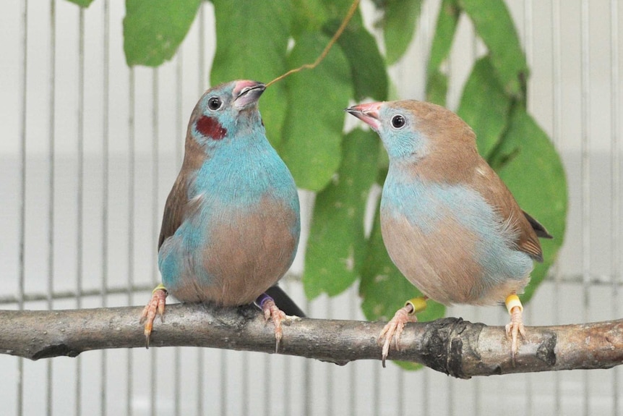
Let me know the depth of the bird with red cheek patch at (228, 213). Answer in centimeters.
It's 33.8 cm away.
Is the surface at (221, 335) more in the foreground than the surface at (358, 156)?
yes
Distance of the surface at (245, 121) from the lens? Answer in centimeters.
I'd say 34.1 cm.
Checking: how far is the surface at (220, 325) from my camera right now? Answer in centimeters.
Its depth is about 35.3 cm.
distance the surface at (245, 121) and the bird with red cheek patch at (228, 213)
Answer in centimeters.
I'd say 2.7 cm.
dist the surface at (358, 156) to the surface at (220, 325)? Answer in centimeters.
They're about 10.4 cm apart.
